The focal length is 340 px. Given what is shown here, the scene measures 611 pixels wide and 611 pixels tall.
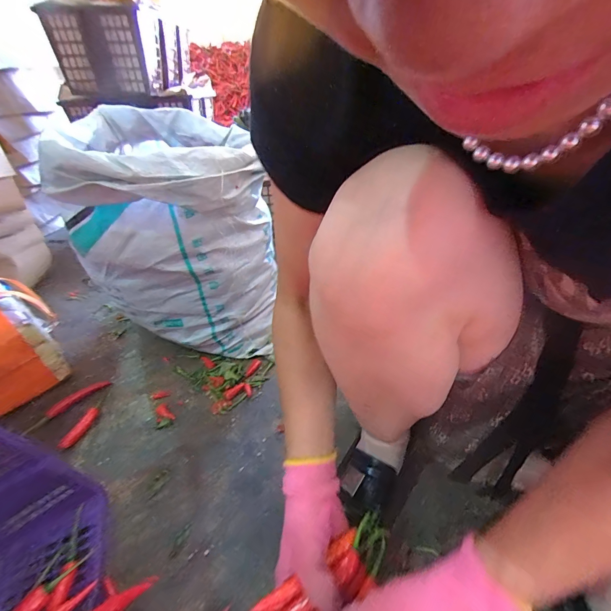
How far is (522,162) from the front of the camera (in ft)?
0.508

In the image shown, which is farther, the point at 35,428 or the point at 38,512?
the point at 35,428

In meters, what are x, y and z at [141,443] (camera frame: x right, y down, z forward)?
(-0.283, 0.239, 0.580)

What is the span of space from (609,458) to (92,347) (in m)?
0.887

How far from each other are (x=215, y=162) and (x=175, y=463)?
482 millimetres

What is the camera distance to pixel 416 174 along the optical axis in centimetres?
17.5

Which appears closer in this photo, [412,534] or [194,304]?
[412,534]

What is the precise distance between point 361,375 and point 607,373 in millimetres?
243

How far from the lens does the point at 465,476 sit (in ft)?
1.159

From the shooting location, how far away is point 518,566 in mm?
239

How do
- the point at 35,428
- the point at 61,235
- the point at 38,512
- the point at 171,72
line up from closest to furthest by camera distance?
the point at 38,512
the point at 35,428
the point at 171,72
the point at 61,235

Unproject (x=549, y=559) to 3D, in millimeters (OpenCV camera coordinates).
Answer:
(169, 177, 234)

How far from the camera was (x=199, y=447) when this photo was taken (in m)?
0.567

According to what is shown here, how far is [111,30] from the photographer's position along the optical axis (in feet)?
3.416

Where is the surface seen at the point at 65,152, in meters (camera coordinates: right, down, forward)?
(-0.370, -0.236, 0.518)

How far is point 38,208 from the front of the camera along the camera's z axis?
130.9 centimetres

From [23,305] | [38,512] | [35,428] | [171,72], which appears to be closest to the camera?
[38,512]

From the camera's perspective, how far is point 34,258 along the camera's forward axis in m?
1.023

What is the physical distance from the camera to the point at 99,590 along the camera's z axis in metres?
0.399

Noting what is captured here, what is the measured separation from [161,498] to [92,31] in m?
1.313

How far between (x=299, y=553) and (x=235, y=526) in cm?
18.3

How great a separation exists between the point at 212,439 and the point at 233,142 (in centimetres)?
59.2

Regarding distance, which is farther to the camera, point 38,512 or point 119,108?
point 119,108
